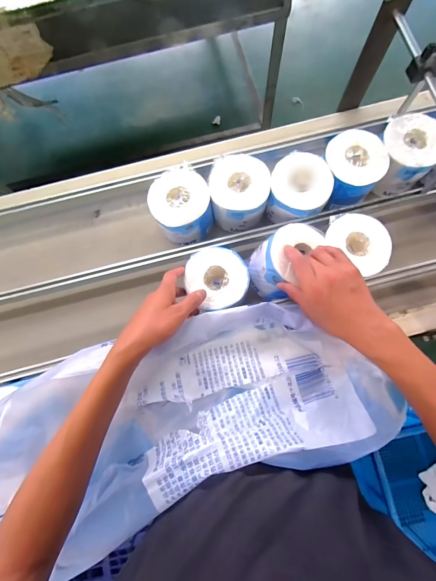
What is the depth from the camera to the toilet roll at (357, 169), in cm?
56.5
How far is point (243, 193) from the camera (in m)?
0.53
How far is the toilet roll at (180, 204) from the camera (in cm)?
56.4
